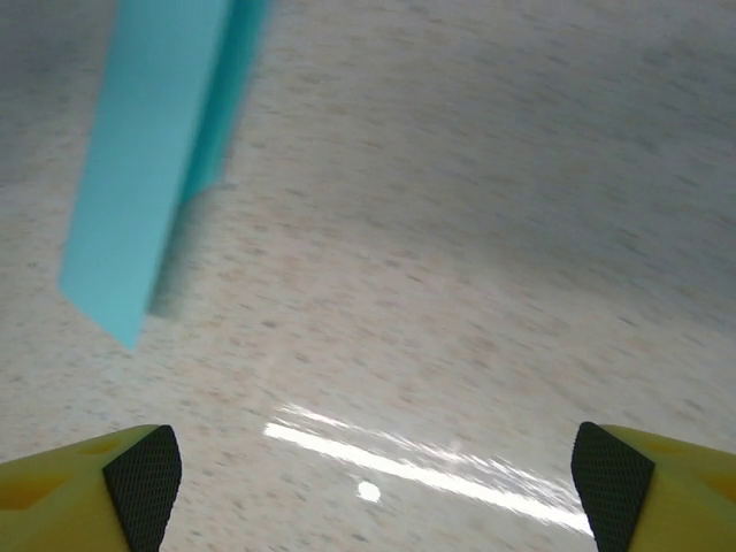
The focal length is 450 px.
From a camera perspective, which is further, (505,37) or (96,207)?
(96,207)

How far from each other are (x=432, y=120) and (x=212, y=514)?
23.0 centimetres

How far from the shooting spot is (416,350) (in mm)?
201

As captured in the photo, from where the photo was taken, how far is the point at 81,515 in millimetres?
65

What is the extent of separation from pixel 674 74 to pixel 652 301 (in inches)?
3.36

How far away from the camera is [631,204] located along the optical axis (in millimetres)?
171

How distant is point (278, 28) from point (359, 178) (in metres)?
0.09

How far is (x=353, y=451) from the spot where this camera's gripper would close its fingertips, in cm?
12.8

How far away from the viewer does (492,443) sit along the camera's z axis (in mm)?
190

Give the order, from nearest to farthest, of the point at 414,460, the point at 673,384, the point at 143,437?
the point at 143,437
the point at 673,384
the point at 414,460

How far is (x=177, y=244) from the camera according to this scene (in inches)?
9.64

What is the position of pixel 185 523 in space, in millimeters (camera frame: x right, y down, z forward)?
(-101, 134, 246)

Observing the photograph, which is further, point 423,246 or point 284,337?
point 284,337

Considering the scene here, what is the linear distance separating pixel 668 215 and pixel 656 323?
0.04m

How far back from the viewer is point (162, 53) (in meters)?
0.23

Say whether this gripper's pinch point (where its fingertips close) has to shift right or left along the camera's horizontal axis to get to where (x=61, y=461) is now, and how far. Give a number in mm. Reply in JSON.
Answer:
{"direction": "left", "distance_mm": 52}

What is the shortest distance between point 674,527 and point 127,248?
25.3 centimetres

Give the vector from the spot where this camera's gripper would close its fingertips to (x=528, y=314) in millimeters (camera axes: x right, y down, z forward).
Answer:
(64, -21, 92)

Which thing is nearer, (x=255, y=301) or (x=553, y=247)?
(x=553, y=247)

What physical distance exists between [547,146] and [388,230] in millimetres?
75

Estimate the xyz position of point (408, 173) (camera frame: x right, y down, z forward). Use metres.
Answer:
(0.017, -0.048, 0.201)

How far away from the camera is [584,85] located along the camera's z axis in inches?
6.94

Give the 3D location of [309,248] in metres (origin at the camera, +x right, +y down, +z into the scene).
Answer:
(-0.029, -0.015, 0.218)

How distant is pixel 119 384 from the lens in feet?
0.86

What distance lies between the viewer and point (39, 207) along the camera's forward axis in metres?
0.28

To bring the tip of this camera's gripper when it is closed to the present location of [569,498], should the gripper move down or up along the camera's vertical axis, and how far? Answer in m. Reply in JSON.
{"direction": "down", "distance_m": 0.053}

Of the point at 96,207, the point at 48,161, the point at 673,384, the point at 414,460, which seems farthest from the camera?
the point at 48,161
